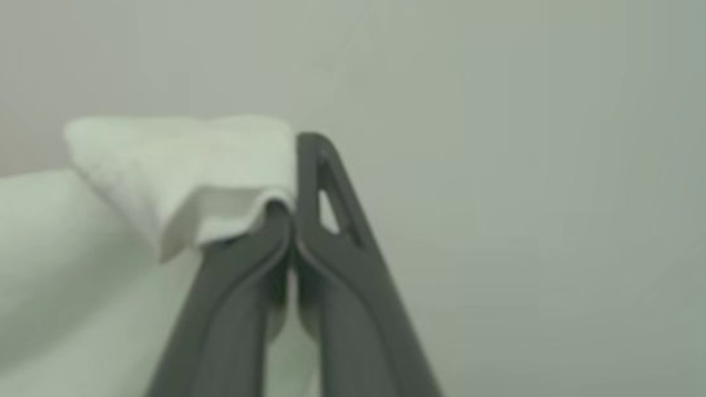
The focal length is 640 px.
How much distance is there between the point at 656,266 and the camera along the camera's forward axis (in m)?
0.346

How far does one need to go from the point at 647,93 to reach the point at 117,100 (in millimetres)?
270

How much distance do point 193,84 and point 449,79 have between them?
13.2 cm

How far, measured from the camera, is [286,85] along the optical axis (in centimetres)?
32.0

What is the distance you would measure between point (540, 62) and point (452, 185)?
0.076 m

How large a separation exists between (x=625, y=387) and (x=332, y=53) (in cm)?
24.1

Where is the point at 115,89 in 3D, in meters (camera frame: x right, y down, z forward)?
(-0.127, -0.058, 0.321)

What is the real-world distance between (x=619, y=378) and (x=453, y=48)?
0.202 metres

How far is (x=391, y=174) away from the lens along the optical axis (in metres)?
0.333

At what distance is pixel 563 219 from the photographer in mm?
339

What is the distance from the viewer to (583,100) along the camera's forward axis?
1.048ft

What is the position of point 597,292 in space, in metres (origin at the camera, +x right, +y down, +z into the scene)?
(0.127, 0.048, 0.351)

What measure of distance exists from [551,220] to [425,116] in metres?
0.085

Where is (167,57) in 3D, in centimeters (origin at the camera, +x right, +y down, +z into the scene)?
(-9.7, -7.4, 31.6)

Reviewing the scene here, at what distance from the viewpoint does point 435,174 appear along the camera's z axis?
1.091 feet

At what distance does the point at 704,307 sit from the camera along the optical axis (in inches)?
13.85

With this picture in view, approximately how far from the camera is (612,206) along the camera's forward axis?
0.336 m

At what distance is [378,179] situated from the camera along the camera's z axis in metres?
0.334
